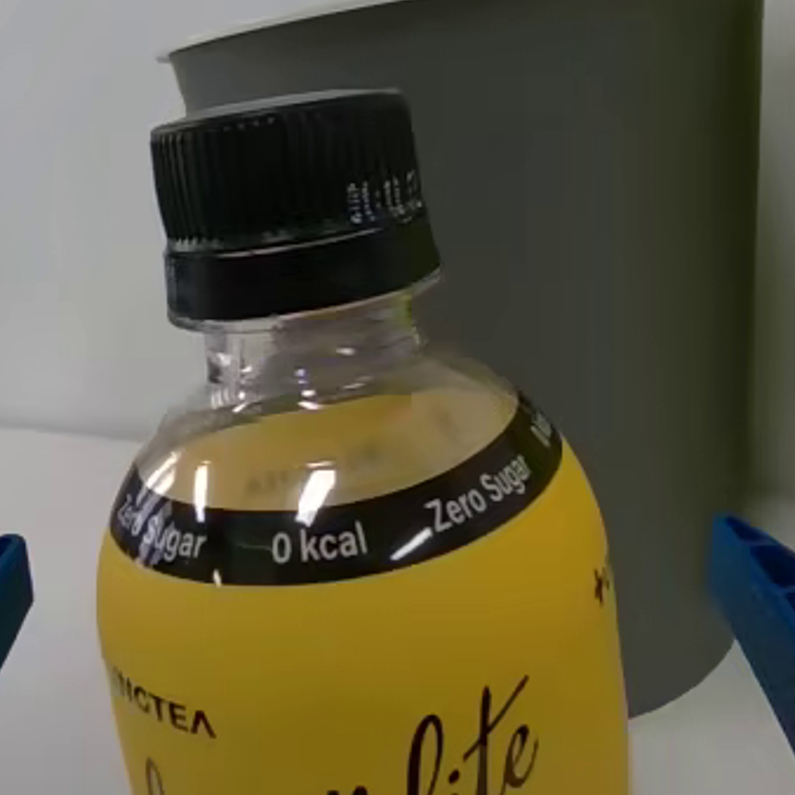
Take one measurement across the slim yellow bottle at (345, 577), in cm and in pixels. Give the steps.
True size ≈ 5.6 cm
Opposite edges: (99, 602), (605, 552)
Apparent size = √((605 − 99)² + (602 − 552)²) = 508 px
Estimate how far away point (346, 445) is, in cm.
9.5
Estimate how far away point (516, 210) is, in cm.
23.5
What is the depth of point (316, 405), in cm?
9.9
